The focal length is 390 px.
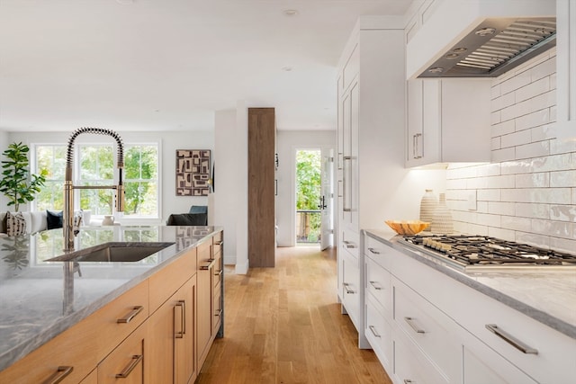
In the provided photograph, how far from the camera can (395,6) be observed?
2.73 metres

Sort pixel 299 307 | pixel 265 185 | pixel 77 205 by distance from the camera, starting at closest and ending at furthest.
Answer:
pixel 299 307 → pixel 265 185 → pixel 77 205

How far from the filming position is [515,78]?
2.01 m

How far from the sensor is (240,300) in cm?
411

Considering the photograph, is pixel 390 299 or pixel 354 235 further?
pixel 354 235

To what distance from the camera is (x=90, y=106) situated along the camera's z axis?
6.08 meters

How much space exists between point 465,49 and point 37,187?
961cm

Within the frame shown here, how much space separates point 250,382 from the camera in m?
2.36

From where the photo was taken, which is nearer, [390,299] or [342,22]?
[390,299]

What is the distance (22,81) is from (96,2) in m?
2.70

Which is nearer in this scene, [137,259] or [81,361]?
[81,361]

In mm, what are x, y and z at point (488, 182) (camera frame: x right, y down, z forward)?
(1163, -57, 2275)

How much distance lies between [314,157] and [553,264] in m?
7.09

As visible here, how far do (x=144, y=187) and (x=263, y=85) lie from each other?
5206 mm

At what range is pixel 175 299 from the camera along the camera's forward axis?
1.69 m

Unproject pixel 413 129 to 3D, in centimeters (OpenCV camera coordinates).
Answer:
(86, -42, 267)

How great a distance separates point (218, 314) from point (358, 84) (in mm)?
1999

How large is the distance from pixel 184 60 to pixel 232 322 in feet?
8.40

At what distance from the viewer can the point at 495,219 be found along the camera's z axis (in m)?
2.18

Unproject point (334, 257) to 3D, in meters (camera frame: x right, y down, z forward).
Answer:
(0.80, 1.13, 6.75)

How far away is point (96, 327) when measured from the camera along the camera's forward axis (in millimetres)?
929

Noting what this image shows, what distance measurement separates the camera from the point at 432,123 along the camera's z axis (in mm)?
2326

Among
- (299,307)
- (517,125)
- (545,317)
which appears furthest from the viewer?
(299,307)
